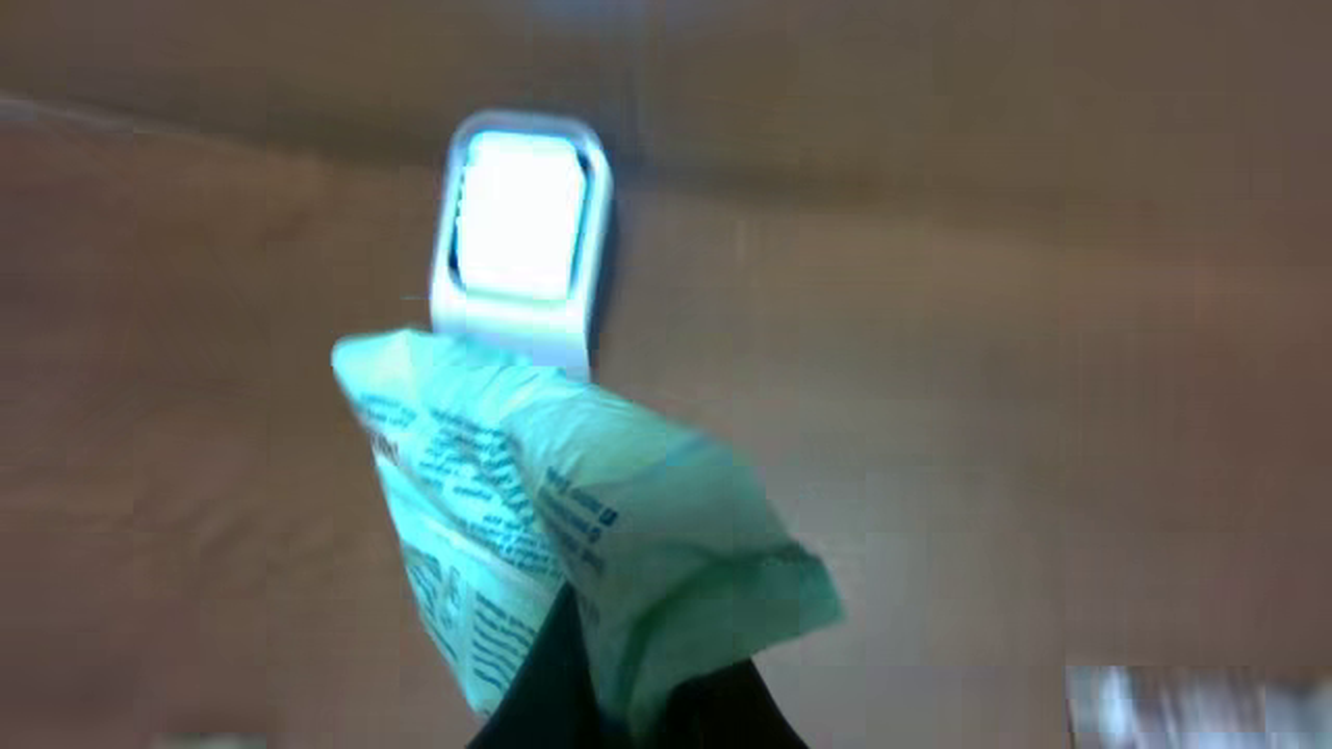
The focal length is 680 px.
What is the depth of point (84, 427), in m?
0.42
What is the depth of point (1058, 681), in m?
0.33
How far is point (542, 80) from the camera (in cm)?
39.4
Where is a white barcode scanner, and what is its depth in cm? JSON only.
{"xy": [523, 231], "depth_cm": 36.2}
